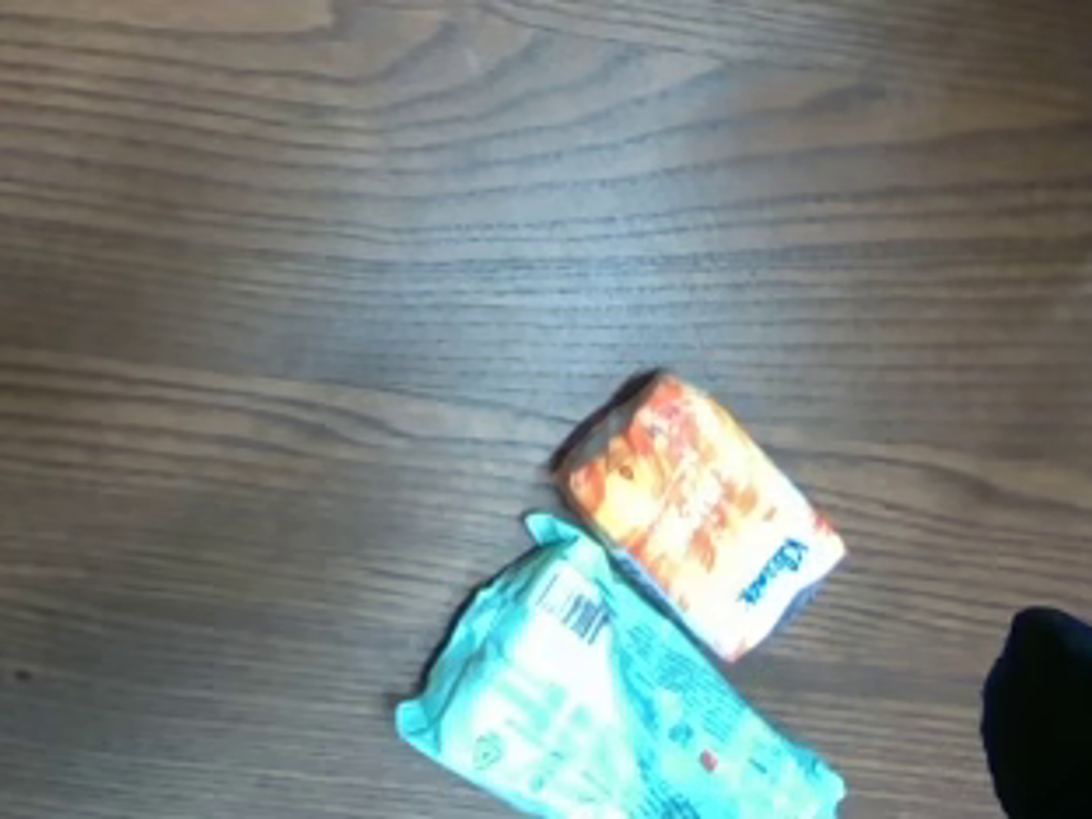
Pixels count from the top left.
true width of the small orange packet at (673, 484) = 5.1 centimeters.
